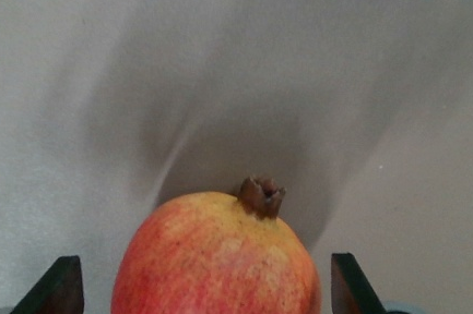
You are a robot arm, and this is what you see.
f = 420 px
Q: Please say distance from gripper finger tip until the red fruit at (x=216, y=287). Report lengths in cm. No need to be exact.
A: 3 centimetres
